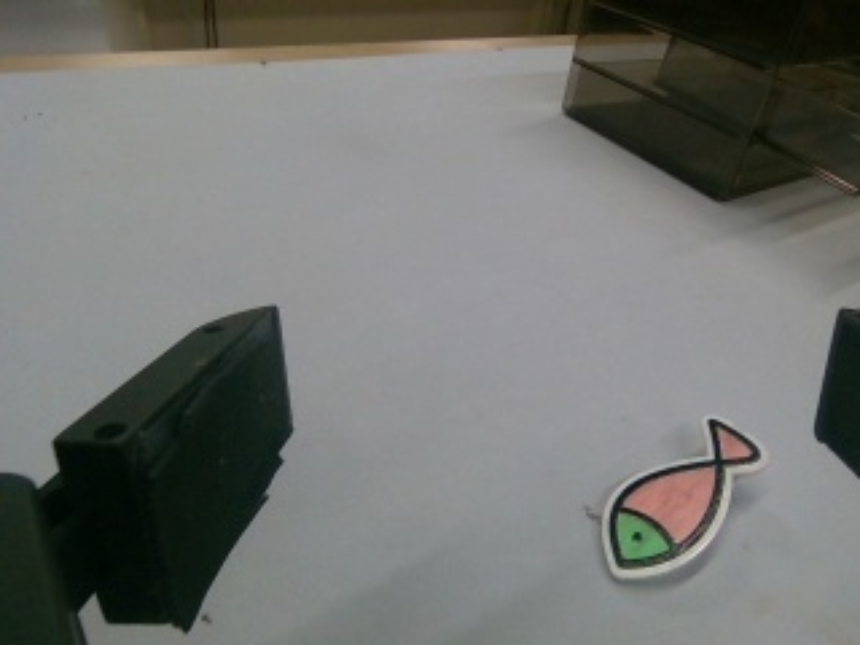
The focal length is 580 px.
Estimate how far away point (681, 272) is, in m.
0.247
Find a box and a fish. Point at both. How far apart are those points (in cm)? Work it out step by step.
Box: pixel (780, 92), depth ≈ 27.5 cm
Fish: pixel (681, 493), depth ≈ 14.9 cm
Offset across the image ≈ 17.7 cm
Depth offset = 27.5 − 14.9 = 12.6 cm
Distance = √(offset across the image² + depth offset²) = √(17.7² + 12.6²) = 21.7 cm
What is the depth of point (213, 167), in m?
0.263
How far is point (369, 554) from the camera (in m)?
0.129
